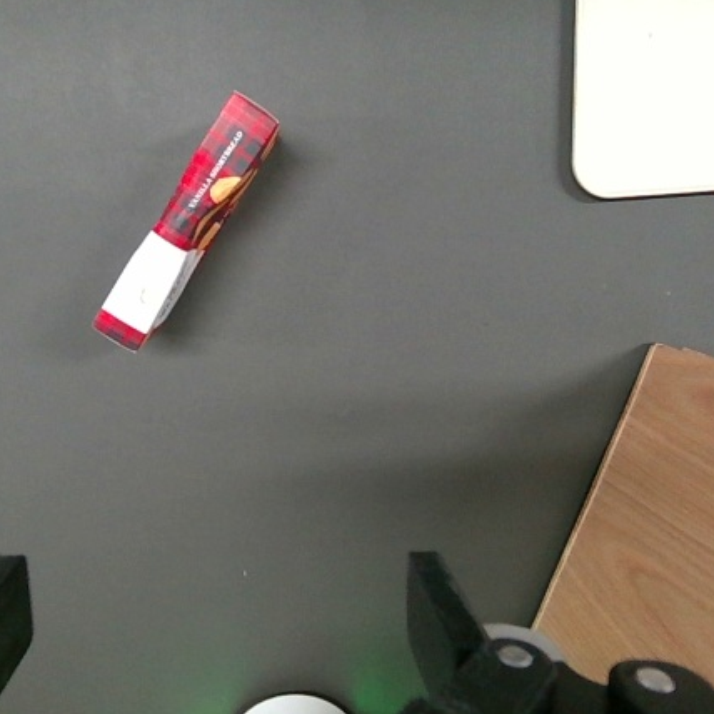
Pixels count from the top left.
Query: From this vantage point, how far off is the slim red plaid cookie box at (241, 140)?
Result: 18.6 in
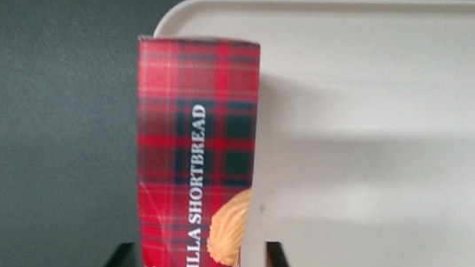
Query: From this vantage point, how far off is the slim red plaid cookie box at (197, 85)?
Result: 4.3 in
